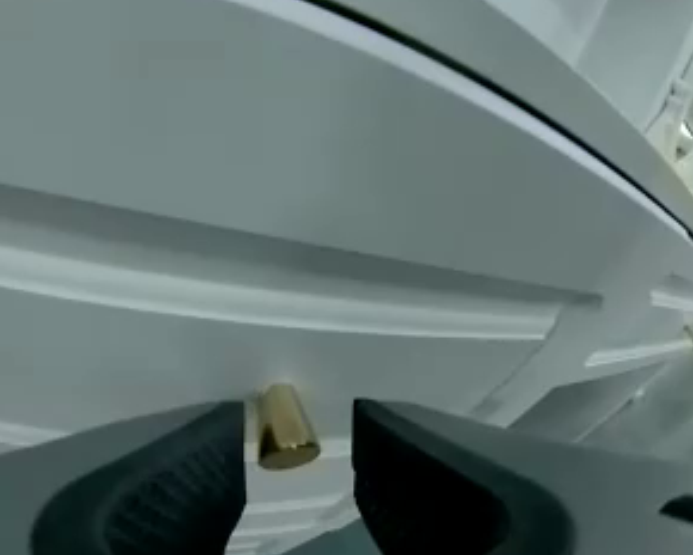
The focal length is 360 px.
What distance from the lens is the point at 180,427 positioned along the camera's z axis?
0.08 metres

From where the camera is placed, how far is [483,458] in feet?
0.22

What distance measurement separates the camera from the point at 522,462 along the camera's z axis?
64mm

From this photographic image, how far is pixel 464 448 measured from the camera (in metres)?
0.07

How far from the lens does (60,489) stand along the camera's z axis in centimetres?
4.8

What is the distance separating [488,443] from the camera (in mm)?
71

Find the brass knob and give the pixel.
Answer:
[283, 427]

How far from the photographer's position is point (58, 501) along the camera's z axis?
4.6 centimetres
